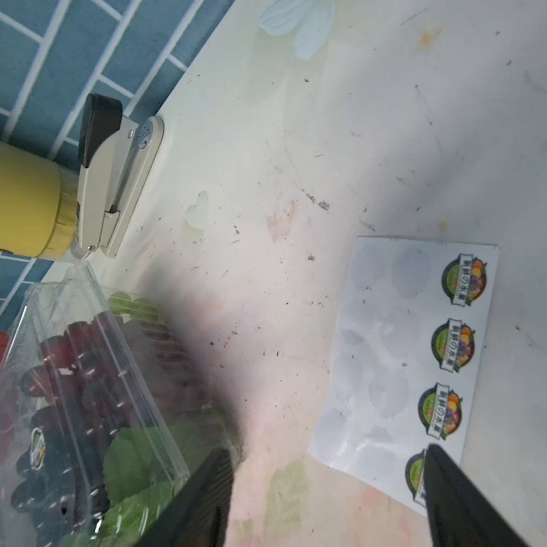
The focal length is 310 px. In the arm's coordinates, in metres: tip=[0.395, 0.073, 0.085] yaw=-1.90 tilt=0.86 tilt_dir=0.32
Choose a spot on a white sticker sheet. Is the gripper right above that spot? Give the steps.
White sticker sheet: at (412, 359)
Where the gripper would land: (406, 416)
Offset right in the picture ≈ 0.005 m
Offset up in the picture ≈ 0.026 m
Picture right, in the arm's axes = (cos(yaw), sin(yaw)) = (cos(-1.90), sin(-1.90)) = (-0.323, -0.946)
Picture up, in the arm's axes = (-sin(yaw), cos(yaw)) = (0.946, -0.323)
Move = offset right · picture right + offset up · picture up = 0.005 · (-0.323, -0.946) + 0.026 · (0.946, -0.323) = (0.023, -0.013) m
Target = tip + move = (0.395, 0.073) + (0.023, -0.013) = (0.418, 0.060) m
Distance to move = √(0.023² + (-0.013)²) = 0.026 m
Lined up (within 0.02 m)? 0.026 ≥ 0.02, so no
